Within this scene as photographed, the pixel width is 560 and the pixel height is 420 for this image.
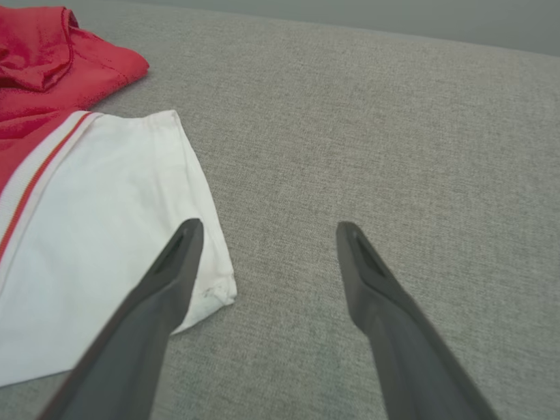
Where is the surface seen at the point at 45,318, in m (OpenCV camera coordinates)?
(-0.108, 0.050, 0.147)

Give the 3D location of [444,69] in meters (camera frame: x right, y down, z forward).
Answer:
(0.124, -0.106, 0.257)

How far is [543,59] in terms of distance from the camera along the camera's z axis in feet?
0.903

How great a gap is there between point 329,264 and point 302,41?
20.5cm

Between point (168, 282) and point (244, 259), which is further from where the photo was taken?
point (244, 259)

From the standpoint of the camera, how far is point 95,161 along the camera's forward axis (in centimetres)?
18.5

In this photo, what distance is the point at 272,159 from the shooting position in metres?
0.198

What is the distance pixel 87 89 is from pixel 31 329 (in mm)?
153

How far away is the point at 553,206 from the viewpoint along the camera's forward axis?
0.610ft

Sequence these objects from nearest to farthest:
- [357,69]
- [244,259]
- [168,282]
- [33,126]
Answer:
[168,282] → [244,259] → [33,126] → [357,69]

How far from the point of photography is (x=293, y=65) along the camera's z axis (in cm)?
25.4

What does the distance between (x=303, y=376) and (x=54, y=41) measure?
0.270 metres

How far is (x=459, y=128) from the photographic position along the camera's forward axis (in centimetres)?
21.6

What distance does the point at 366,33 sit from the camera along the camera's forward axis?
29.8cm

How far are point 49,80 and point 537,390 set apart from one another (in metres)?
0.314

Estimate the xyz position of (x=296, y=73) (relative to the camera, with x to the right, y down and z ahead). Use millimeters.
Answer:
(12, -101, 246)

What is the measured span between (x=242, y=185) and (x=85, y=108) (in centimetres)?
12.6

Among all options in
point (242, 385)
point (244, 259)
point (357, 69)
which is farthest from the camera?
point (357, 69)

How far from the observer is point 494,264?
16.7 centimetres

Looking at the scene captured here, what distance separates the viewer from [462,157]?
0.202 m

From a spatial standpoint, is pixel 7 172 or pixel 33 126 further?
pixel 33 126
